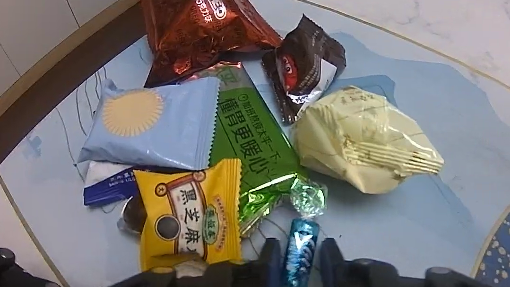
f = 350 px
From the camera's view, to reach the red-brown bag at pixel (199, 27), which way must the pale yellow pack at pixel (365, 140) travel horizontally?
left

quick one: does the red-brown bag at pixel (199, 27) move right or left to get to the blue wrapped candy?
right

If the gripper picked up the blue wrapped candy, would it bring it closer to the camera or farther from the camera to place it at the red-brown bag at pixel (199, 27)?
farther

